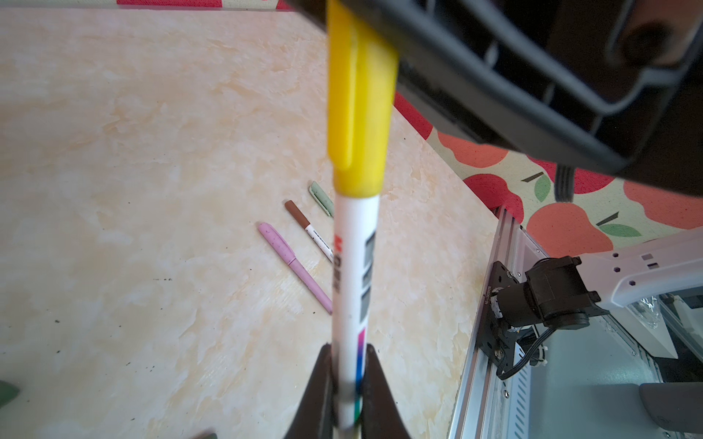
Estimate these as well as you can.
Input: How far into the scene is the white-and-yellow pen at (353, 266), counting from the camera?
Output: About 61 millimetres.
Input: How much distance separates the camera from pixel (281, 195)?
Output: About 345 millimetres.
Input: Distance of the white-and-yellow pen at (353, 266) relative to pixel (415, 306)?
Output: About 345 millimetres.
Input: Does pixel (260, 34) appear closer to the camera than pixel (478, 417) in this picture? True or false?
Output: False.
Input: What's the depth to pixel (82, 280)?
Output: About 211 millimetres.
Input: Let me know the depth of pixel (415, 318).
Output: About 359 millimetres.
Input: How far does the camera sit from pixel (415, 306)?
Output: About 370 millimetres.
